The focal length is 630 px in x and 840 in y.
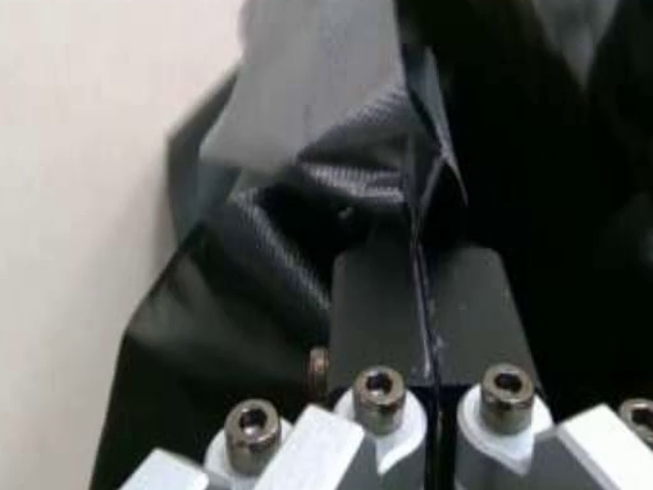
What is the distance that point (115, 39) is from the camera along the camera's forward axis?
1.055 feet

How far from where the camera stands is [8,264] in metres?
0.317

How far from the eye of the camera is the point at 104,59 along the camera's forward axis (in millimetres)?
321

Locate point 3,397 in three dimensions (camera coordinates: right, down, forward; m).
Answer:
(-0.163, 0.058, 0.322)

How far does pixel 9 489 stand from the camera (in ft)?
1.081

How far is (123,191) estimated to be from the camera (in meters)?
0.329

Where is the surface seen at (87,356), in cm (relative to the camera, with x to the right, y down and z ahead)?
(-12.4, 4.3, 33.1)

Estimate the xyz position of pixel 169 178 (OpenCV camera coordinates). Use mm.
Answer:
(-83, -27, 334)

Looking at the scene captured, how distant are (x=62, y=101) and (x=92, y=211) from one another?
0.145 ft

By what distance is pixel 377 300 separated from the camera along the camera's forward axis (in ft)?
0.426

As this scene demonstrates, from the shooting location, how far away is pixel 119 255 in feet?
1.086

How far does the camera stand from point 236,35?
1.105 feet

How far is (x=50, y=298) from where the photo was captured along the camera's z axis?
0.324m

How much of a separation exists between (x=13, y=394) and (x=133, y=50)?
14.5cm

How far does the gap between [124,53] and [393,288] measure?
0.238m
